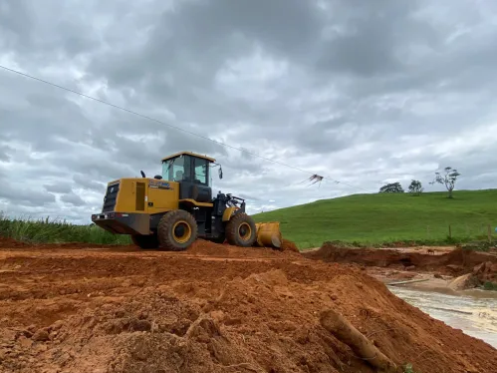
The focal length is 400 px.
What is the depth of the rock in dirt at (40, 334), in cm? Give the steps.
Opposite edges: (32, 336), (49, 335)
Actual size ≈ 13.7 cm
Size in pixels = √((49 - 32)² + (336 - 335)²) = 17 px
Depth = focal length × actual size / size in pixels = 400 × 13.7 / 17 = 322.4 cm
